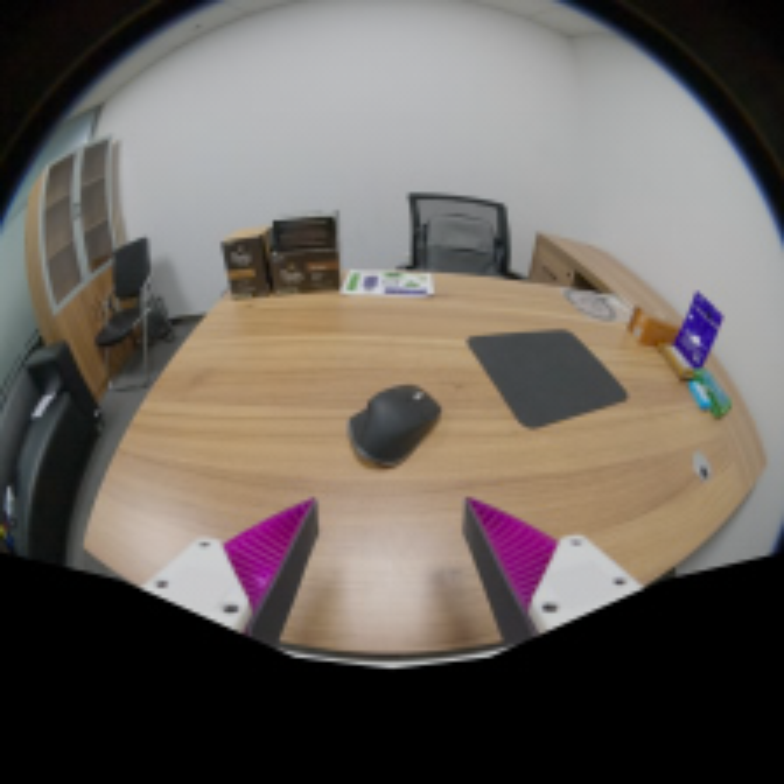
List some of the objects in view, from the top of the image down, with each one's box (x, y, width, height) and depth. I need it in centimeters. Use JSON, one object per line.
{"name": "black mesh office chair", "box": [402, 192, 120, 88], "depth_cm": 99.9}
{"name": "brown cardboard box", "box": [220, 228, 53, 70], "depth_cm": 55.0}
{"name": "wooden cabinet", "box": [528, 234, 78, 60], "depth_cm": 121.4}
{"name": "brown cardboard box", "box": [270, 248, 70, 46], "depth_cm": 58.5}
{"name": "white printed paper", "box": [340, 270, 94, 28], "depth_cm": 67.0}
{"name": "black mouse pad", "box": [469, 329, 157, 98], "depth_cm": 44.3}
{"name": "black computer mouse", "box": [346, 385, 95, 81], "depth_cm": 32.1}

